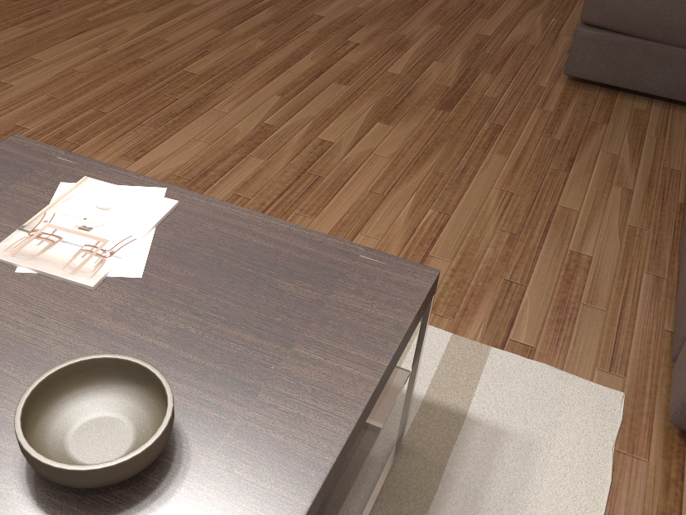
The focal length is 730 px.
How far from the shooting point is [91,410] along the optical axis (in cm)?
111

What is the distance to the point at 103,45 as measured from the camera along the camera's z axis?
3.75 metres

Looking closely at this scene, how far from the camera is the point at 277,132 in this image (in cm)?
314

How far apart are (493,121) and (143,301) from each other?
8.00 ft

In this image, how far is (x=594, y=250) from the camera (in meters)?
2.63

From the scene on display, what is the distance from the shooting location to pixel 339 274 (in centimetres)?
147

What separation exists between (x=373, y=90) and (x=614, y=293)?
1.65 m

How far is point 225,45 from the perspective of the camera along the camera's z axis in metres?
3.89

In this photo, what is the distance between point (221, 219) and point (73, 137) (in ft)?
5.40

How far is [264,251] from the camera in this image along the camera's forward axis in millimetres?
1504

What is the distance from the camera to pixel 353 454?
4.82 ft

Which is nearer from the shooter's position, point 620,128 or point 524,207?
point 524,207

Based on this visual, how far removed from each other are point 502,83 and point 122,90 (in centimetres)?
188

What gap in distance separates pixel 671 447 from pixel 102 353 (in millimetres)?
1477

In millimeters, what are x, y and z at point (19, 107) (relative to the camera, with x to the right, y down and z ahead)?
(-1388, -642, 3114)

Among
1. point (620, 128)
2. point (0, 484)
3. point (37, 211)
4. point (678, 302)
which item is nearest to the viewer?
point (0, 484)

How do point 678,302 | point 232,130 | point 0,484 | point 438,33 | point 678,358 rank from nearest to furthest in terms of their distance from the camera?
point 0,484 < point 678,358 < point 678,302 < point 232,130 < point 438,33

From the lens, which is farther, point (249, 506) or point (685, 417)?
point (685, 417)

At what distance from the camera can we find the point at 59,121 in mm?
3044

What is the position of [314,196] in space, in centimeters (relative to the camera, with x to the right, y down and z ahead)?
(-11, -23, 275)

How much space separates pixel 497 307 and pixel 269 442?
4.45 ft

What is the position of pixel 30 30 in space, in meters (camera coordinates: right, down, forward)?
(-1.64, -1.19, 3.81)

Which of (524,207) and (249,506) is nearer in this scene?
(249,506)
